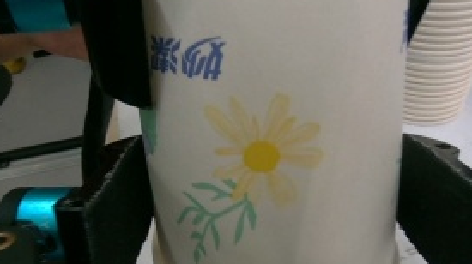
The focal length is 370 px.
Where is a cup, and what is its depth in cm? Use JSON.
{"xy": [277, 47], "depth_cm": 6.6}
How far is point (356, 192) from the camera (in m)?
0.081
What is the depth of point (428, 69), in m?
0.278
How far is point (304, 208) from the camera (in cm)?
7.9
